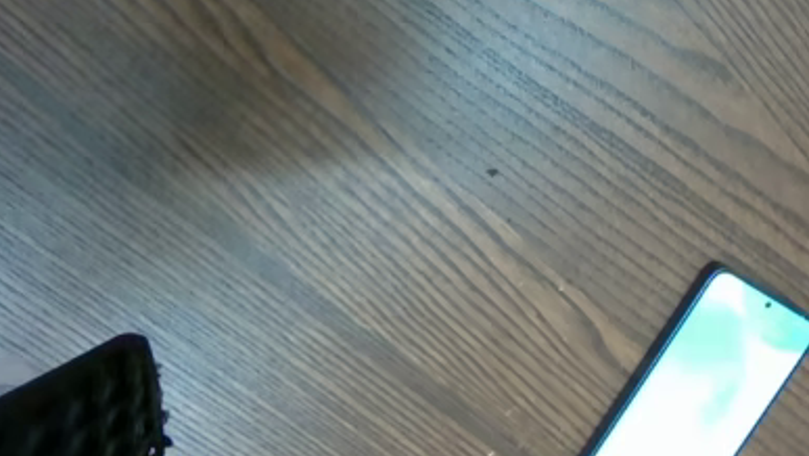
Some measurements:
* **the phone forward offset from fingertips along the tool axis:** 18.2 centimetres
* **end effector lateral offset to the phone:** 11.6 centimetres right
